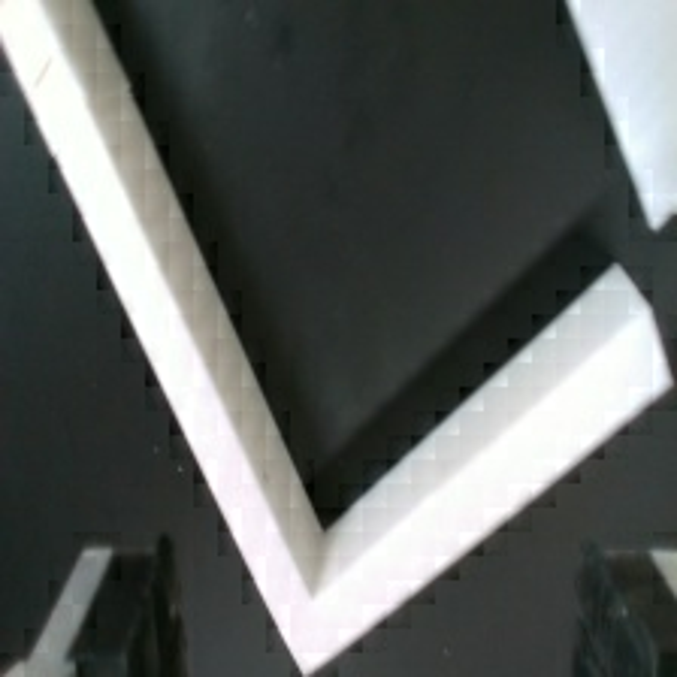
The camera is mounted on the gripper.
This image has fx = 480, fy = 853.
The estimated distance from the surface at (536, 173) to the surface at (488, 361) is 50 mm.
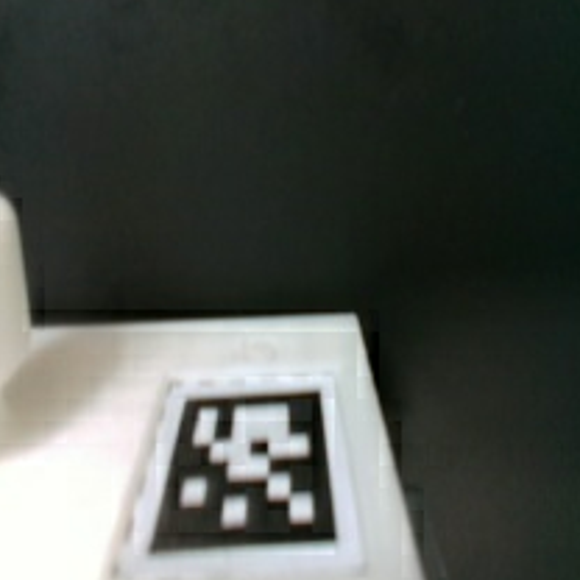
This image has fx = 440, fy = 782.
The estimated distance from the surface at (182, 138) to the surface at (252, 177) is 13 mm.
